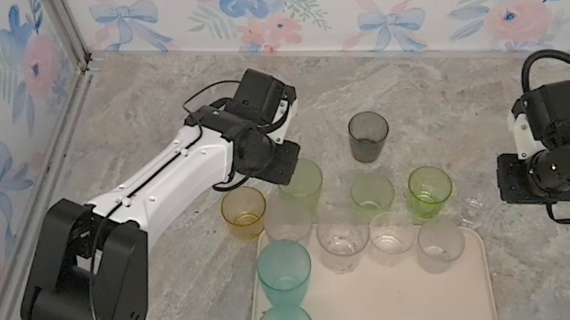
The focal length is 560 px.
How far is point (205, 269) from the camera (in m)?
0.928
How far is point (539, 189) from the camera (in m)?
0.728
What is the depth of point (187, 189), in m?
0.571
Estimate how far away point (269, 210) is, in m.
0.908
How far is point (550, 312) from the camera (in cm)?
88.7
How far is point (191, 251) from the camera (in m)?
0.948
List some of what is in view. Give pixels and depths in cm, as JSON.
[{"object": "clear smooth cup", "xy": [342, 236], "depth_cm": 95.5}, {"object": "clear textured cup", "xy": [392, 234], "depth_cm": 95.0}, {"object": "yellow amber cup", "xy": [243, 208], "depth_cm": 99.4}, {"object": "bright green cup", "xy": [429, 189], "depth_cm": 101.8}, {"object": "smoky grey cup", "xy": [367, 130], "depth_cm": 110.8}, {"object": "clear cup", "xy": [480, 204], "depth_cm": 99.9}]
